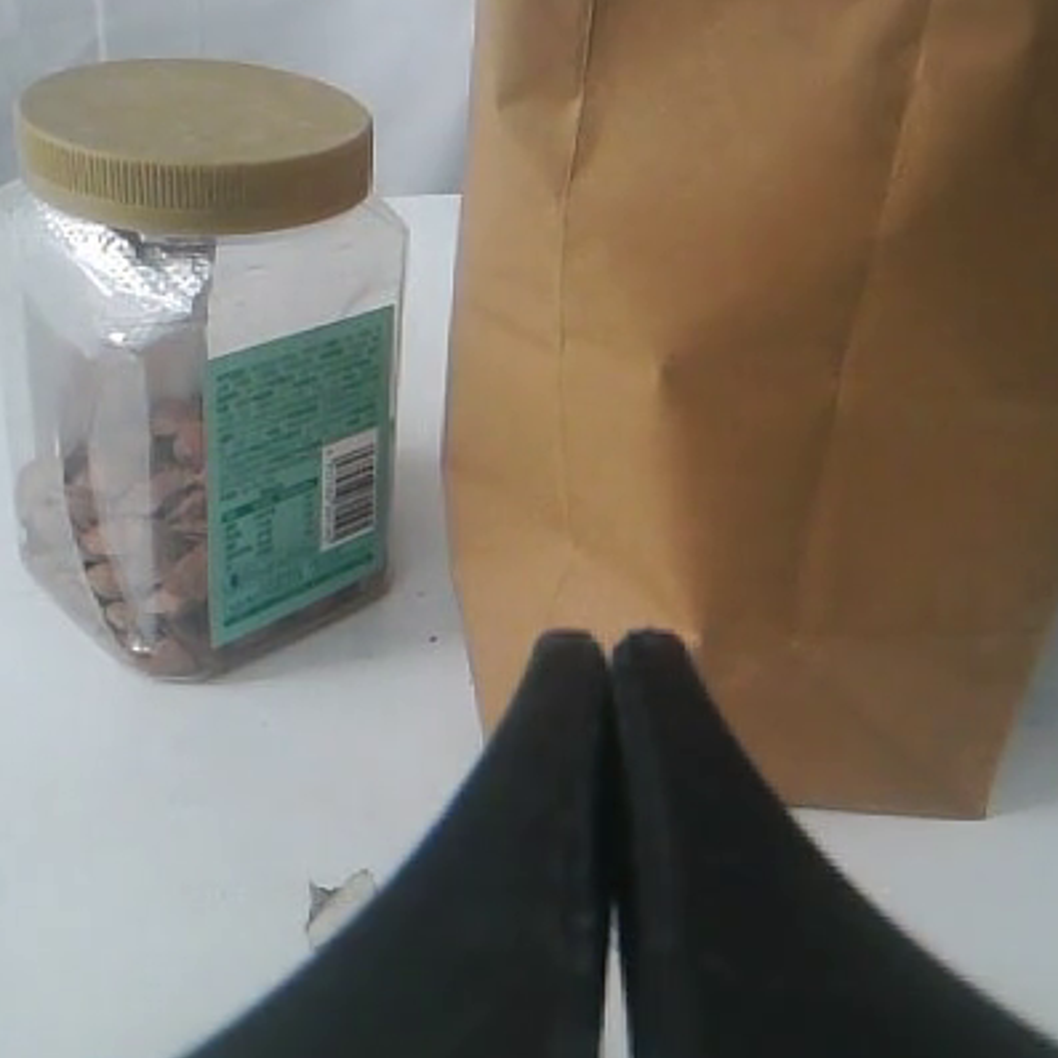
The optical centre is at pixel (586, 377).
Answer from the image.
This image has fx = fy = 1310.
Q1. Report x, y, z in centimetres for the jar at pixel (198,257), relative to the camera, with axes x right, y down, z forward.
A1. (-9.9, -3.1, 33.6)

